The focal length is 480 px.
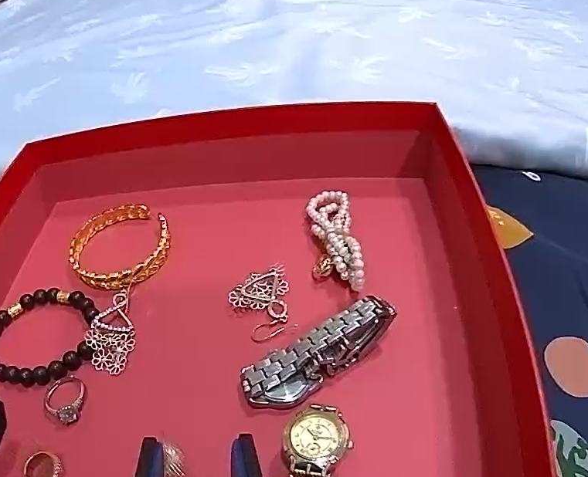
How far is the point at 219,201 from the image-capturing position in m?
0.267

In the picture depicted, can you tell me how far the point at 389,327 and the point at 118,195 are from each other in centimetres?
17.9

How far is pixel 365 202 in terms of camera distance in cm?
25.6

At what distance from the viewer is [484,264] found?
174mm

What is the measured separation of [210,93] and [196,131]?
56 mm

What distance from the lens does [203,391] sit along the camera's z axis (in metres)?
0.180

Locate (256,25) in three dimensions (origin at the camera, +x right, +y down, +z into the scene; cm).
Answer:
(-2.4, -18.9, 39.3)

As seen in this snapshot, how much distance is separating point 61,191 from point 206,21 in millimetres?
237

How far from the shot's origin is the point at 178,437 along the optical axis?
6.51 inches

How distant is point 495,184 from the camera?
0.845ft

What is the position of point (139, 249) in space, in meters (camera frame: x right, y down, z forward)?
(-0.080, 0.005, 0.243)

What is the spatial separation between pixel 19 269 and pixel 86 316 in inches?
2.80

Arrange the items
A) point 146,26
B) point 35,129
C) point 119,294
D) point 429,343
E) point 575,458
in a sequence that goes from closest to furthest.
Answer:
point 575,458 → point 429,343 → point 119,294 → point 35,129 → point 146,26

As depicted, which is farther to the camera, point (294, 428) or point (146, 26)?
point (146, 26)

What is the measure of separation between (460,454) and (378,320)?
59 mm

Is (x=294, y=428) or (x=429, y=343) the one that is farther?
(x=429, y=343)

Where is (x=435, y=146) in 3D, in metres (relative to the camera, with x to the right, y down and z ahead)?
(0.075, -0.050, 0.242)

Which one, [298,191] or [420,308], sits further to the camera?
[298,191]

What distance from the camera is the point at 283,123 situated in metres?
0.253

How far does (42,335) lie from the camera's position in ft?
0.673

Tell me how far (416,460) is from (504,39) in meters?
0.367

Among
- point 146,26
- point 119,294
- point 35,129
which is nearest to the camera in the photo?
point 119,294

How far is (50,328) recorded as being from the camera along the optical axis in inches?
8.21
